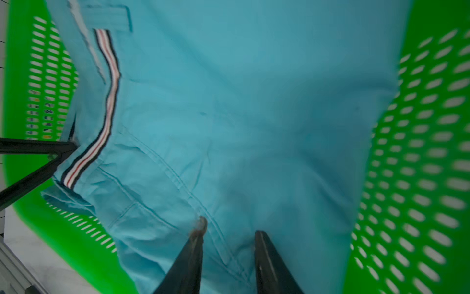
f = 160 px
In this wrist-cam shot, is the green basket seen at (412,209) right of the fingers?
Yes.

